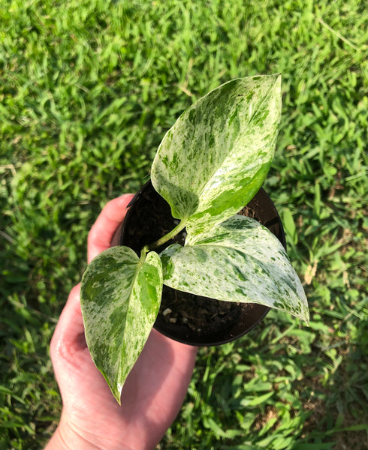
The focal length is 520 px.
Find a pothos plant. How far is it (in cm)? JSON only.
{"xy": [209, 220], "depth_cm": 26.6}
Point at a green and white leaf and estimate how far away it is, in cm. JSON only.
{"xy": [218, 151], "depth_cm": 25.9}
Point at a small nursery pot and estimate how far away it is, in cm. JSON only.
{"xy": [186, 305], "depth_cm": 34.0}
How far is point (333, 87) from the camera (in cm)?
50.5
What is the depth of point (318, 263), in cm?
46.0
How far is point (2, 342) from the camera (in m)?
0.443
